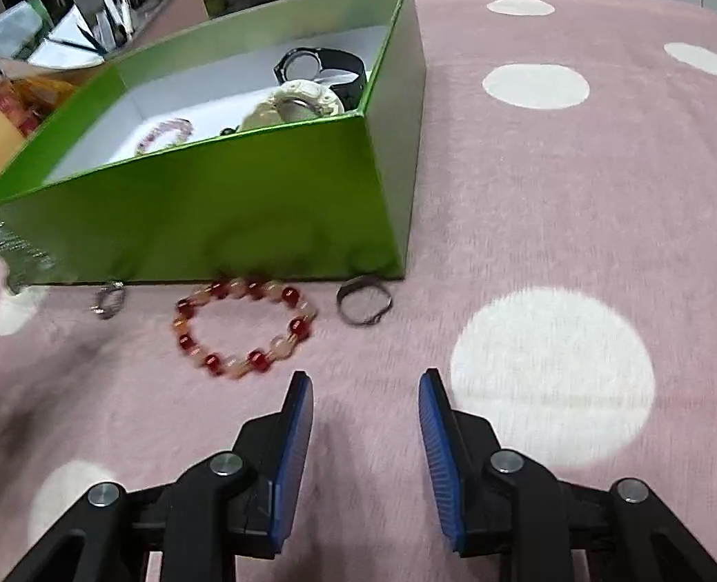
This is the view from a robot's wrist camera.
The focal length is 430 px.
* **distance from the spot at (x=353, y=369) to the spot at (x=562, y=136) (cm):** 17
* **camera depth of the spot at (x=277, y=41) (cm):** 28
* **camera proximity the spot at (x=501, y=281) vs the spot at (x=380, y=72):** spot at (x=380, y=72)
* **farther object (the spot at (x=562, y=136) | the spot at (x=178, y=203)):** spot at (x=562, y=136)
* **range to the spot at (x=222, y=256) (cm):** 17
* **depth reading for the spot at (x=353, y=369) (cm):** 15
